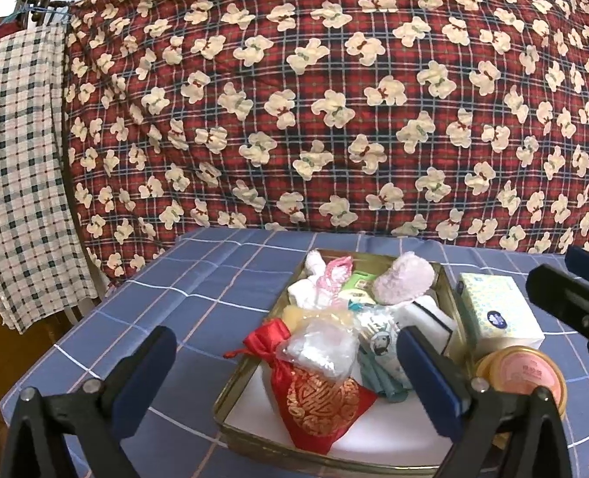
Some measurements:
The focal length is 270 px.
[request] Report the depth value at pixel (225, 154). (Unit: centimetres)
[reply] 52 centimetres
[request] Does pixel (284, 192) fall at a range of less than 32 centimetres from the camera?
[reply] No
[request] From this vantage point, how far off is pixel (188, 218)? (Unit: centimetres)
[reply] 65 centimetres
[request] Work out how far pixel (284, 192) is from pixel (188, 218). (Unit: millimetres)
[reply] 276 millimetres
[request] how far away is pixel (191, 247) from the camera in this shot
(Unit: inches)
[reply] 20 inches
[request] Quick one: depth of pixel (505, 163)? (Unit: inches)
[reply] 16 inches
